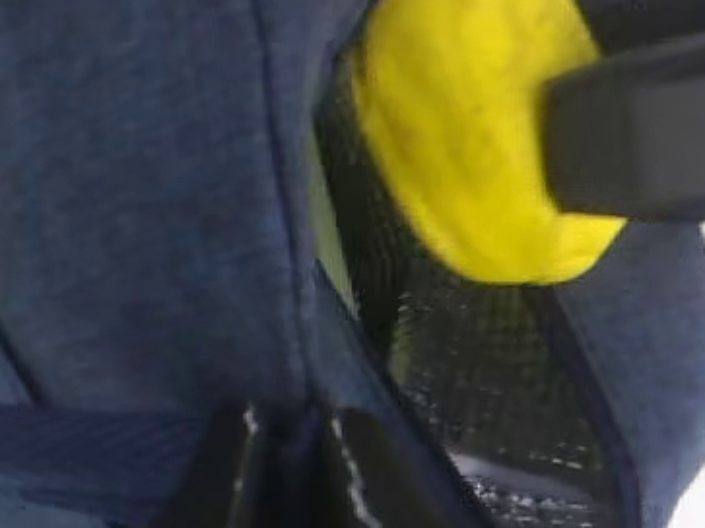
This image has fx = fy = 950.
Q: the spot at pixel (241, 501) or the spot at pixel (212, 334) nearer to camera
A: the spot at pixel (241, 501)
Q: What is the true 3D distance from the spot at pixel (280, 334) to the spot at pixel (406, 497)? Use inches.
A: 1.0 in
Q: Camera distance of the spot at pixel (280, 334)? Use inches.
A: 4.4 in
Q: Less than 3 in from the camera: is that where the spot at pixel (222, 412) is?
A: no
